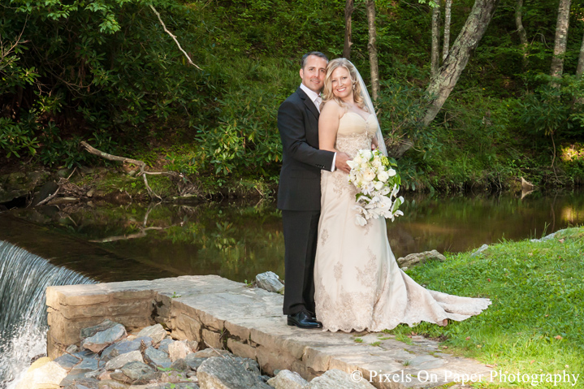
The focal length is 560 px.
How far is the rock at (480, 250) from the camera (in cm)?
719.5
